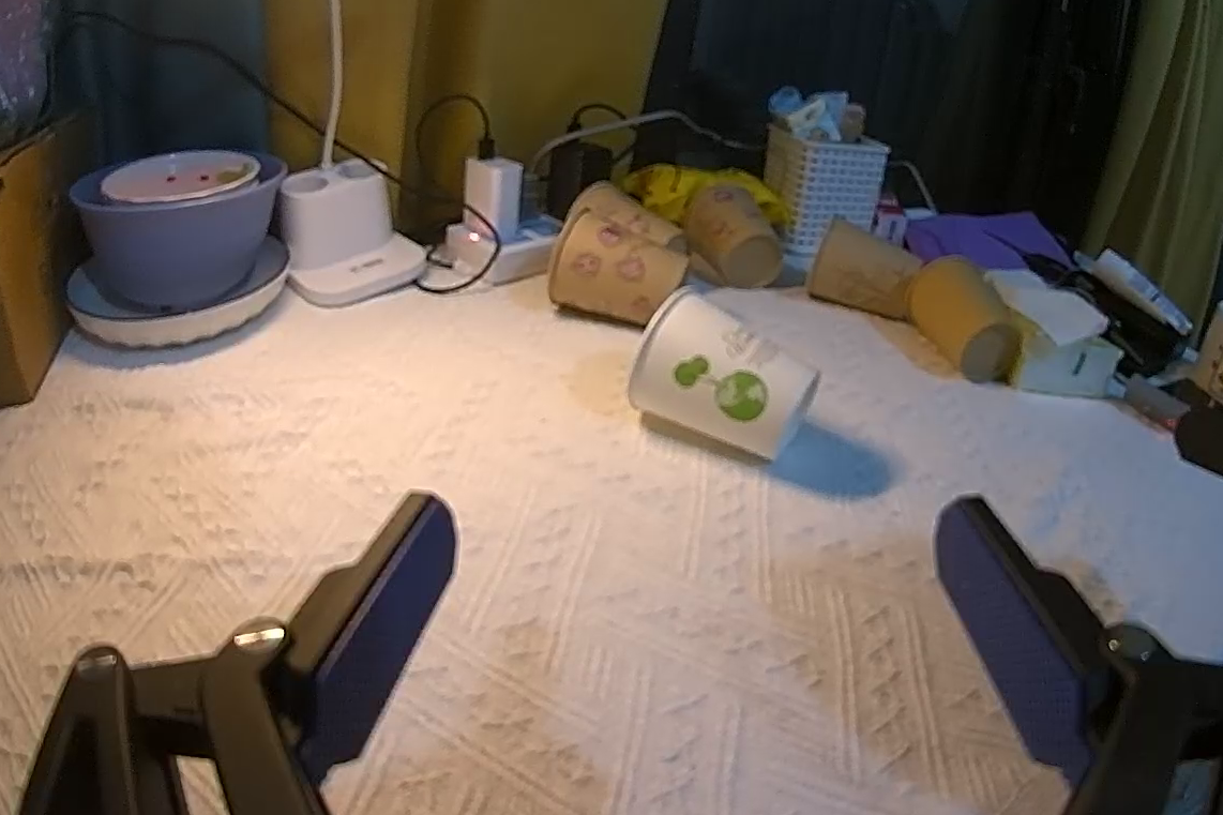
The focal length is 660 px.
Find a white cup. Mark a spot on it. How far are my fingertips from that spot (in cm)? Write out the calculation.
Where the fingertips would meet: at (687, 499), depth ≈ 13.1 cm
White cup: at (704, 373), depth ≈ 31.6 cm
Forward = object depth - fingertip depth = 31.6 - 13.1 = 18.5 cm
Right of the fingertips ≈ 0.8 cm
Down from the fingertips ≈ -1.3 cm
Distance = sqrt(forward^2 + right^2 + down^2) = sqrt(18.5^2 + 0.8^2 + (-1.3)^2) = 18.6 cm
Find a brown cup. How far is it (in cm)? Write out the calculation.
Location: (608, 271)
Opposite edges: (596, 314), (632, 233)
Size in the image = sqrt((632 - 596)^2 + (314 - 233)^2) = 89 px
Physical size ≈ 5.9 cm
Depth = focal length * physical size / size in the image = 660 * 5.9 / 89 = 43.8 cm
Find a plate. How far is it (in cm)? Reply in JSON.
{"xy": [227, 315], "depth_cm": 33.2}
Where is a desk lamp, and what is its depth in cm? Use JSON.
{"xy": [334, 208], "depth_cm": 42.3}
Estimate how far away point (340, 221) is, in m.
0.431
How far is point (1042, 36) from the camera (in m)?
1.004
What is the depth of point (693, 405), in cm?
31.9
